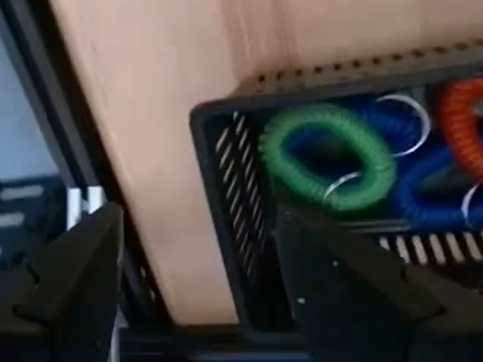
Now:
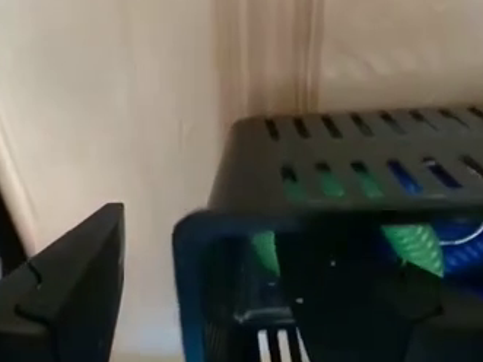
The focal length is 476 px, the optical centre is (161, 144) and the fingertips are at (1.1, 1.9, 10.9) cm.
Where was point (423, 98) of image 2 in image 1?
[365, 54]
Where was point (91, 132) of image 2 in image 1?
[158, 100]
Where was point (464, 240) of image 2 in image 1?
[411, 149]
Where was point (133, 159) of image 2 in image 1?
[186, 117]
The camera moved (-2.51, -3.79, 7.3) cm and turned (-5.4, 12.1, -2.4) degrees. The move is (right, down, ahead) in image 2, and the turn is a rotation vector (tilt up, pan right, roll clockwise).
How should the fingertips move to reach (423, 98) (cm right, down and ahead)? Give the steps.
Same point in image 1: (365, 54)
Lens distortion: small
With the camera's turn undone = (365, 54) rotated by (5.4, -12.1, 2.4) degrees = (262, 20)
Parallax in x = 262 - 423 = -161 px
Pixels from centre = 262 - 161 = 101 px
Depth = (focal length * move right - pixels from centre * move ahead) / parallax = (476 * (-2.51) - 101 * 7.3) / (-161) = (-1194.76 - 737.3) / (-161) = -1932.06 / (-161) = 12.0 cm
Right of the camera = (x - centre x) * depth / focal length = (423 - 161) * 12.0 / 476 = 6.6 cm
Down from the camera = (y - centre y) * depth / focal length = (98 - 144) * 12.0 / 476 = -1.2 cm
From the fingertips = (right, down, depth) - fingertips = (6.6, -1.2, 12.0) - (1.1, 1.9, 10.9) = (5.5, -3.1, 1.1) cm
Between the fingers? no
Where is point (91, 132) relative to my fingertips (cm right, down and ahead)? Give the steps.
Same point in image 1: (158, 100)
Lens distortion: small
With the camera's turn undone = (158, 100) rotated by (5.4, -12.1, 2.4) degrees = (58, 50)
Parallax in y = 50 - 132 = -82 px
Pixels from centre = 50 - 144 = -94 px
Depth = (focal length * move down - pixels from centre * move ahead) / parallax = (476 * (-3.79) - (-94) * 7.3) / (-82) = (-1804.04 - (-686.2)) / (-82) = -1117.84 / (-82) = 13.6 cm
Right of the camera = (x - centre x) * depth / focal length = (91 - 161) * 13.6 / 476 = -2.0 cm
Down from the camera = (y - centre y) * depth / focal length = (132 - 144) * 13.6 / 476 = -0.3 cm
From the fingertips = (right, down, depth) - fingertips = (-2.0, -0.3, 13.6) - (1.1, 1.9, 10.9) = (-3.1, -2.2, 2.7) cm
Between the fingers? no
